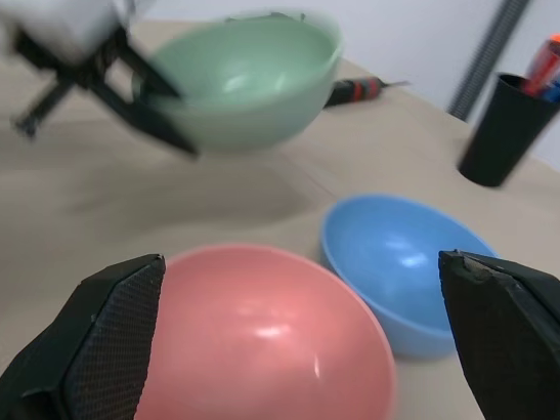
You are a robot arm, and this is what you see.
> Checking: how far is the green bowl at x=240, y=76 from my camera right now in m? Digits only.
0.329
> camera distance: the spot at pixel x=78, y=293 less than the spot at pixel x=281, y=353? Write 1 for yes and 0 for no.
1
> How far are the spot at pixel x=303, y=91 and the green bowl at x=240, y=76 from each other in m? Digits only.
0.102
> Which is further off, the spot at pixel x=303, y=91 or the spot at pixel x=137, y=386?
spot at pixel x=303, y=91
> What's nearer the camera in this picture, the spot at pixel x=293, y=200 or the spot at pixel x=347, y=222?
spot at pixel x=347, y=222
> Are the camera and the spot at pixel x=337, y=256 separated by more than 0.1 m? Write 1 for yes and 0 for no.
1
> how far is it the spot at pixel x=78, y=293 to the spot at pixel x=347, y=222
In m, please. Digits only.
0.257
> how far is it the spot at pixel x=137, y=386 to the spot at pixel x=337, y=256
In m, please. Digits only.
0.231
